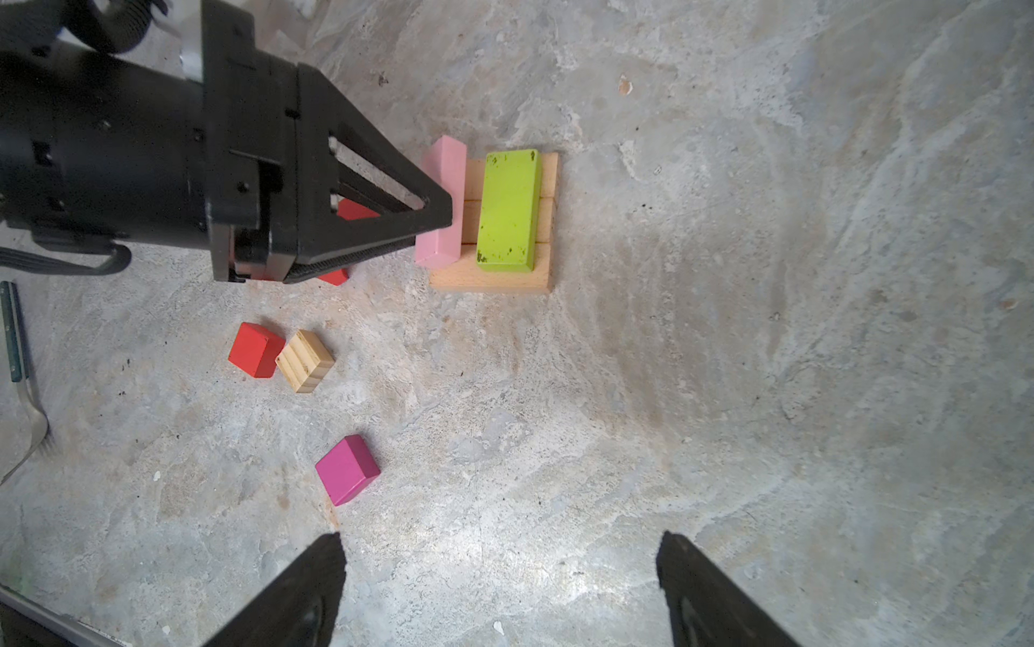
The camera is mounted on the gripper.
- width check, the lime bar vs 3 in: is it wider
- no
- In the actual world, the counter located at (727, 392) is how far from the tan bars located at (491, 276)? Round it.
- about 5 in
- Let me know the depth of the counter. Round it.
- about 7 in
- Estimate depth: the lime bar. Round it.
- about 8 in
